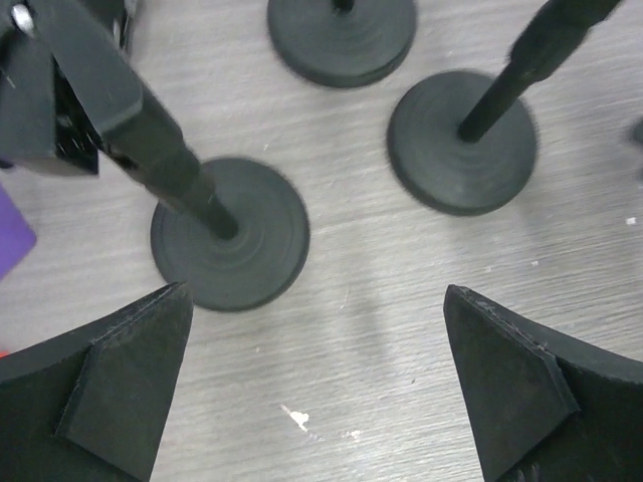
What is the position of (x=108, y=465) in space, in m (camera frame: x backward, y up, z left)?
(-0.093, -0.049, 0.046)

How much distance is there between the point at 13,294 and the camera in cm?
29.9

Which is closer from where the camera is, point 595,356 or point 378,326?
point 595,356

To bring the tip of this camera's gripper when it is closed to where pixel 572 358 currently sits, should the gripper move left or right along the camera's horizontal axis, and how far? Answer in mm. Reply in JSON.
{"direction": "right", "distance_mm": 49}

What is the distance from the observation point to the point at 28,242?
0.986 ft

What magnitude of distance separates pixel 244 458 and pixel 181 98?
258mm

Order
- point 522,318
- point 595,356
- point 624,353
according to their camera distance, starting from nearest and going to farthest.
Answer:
point 595,356 → point 522,318 → point 624,353

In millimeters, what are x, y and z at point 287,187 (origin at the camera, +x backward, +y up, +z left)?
(-301, 37, 23)

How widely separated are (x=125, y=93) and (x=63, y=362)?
0.068 meters

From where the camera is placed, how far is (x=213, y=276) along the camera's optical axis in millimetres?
287

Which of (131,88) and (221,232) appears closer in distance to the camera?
(131,88)

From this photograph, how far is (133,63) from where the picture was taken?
32.8cm

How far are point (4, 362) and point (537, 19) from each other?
22.4 centimetres

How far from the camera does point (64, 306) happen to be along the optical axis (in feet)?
0.977

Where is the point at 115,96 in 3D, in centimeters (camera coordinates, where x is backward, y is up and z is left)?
(-11.1, 3.7, 5.3)

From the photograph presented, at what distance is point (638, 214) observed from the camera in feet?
1.036

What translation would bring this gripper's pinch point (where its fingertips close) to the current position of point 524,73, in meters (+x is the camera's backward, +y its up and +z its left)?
(-0.064, 0.102, -0.103)

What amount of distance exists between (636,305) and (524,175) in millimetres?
123

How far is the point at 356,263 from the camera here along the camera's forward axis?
0.306 meters

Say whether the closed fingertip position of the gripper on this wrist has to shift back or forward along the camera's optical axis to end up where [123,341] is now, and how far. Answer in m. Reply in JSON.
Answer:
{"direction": "back", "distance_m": 0.049}

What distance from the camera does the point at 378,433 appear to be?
287mm

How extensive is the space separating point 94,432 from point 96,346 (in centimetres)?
1.7

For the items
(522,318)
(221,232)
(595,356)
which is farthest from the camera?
(221,232)

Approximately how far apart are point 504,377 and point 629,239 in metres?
0.281

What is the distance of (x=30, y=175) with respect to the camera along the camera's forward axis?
314 millimetres

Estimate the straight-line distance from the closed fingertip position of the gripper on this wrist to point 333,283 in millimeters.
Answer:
155
